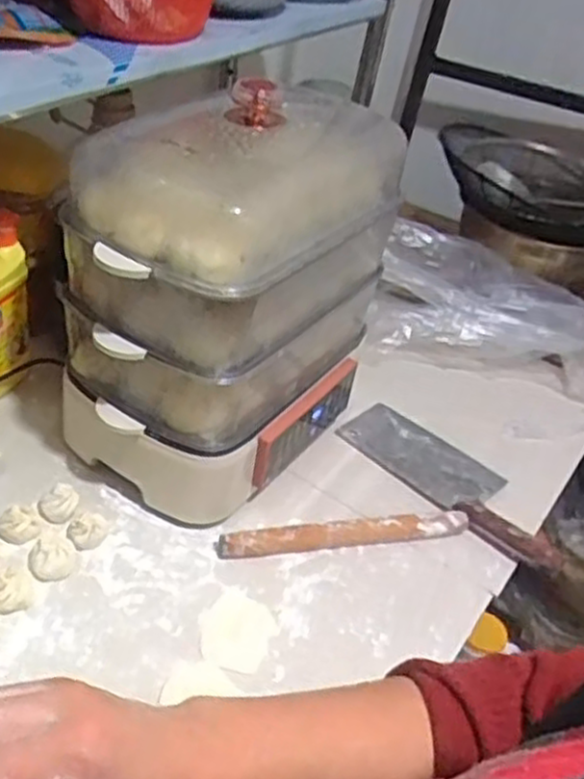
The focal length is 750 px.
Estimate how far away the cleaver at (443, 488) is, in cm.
89.1
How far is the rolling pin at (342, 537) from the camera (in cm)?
80.3
